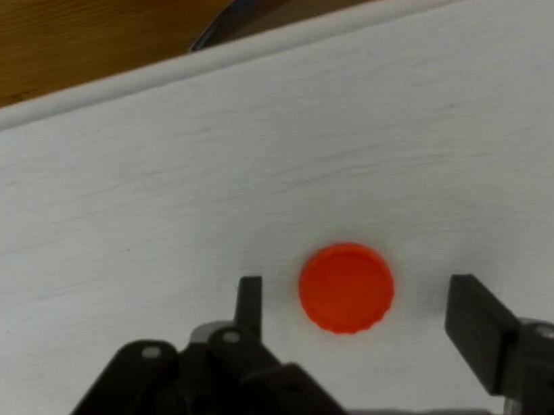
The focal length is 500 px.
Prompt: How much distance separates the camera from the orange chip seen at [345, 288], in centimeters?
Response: Around 17.1cm.

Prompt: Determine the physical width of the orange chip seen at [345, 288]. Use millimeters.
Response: Around 33mm across.

